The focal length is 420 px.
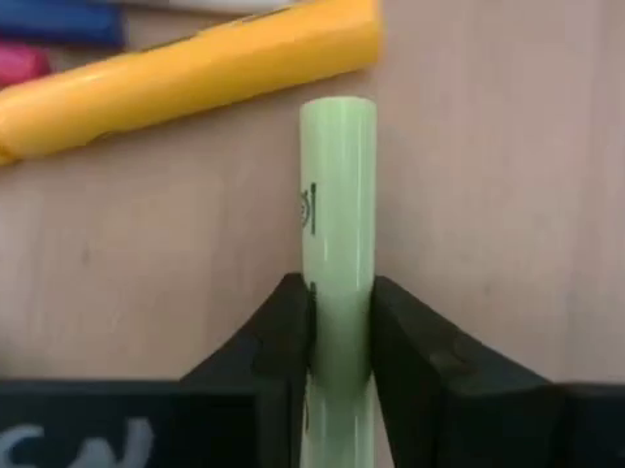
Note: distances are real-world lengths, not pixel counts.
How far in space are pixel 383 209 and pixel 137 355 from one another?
0.08 metres

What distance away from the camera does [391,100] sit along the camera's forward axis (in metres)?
0.12

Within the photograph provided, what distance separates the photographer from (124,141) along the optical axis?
0.373ft

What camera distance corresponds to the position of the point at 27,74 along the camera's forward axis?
0.357 feet

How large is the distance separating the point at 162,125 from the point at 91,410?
9.5cm

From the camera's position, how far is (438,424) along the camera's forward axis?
0.06 meters

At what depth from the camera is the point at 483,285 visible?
0.400ft

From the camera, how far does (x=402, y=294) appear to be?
92 mm

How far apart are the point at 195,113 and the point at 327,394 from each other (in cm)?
8.0

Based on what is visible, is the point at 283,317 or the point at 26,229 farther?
the point at 26,229

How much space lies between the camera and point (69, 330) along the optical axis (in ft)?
0.36

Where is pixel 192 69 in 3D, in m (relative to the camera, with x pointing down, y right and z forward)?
(-0.040, -0.029, 0.101)

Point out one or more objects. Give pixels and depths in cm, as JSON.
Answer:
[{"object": "yellow marker", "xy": [138, 89], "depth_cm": 10.2}, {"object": "pale green marker", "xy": [336, 222], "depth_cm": 8.9}]

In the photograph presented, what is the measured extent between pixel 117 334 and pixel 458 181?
0.10m

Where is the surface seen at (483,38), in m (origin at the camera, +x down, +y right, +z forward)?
(-0.057, 0.050, 0.124)

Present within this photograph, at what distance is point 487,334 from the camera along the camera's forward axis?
0.12 meters

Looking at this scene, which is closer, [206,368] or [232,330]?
[206,368]

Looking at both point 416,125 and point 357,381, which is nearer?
point 357,381
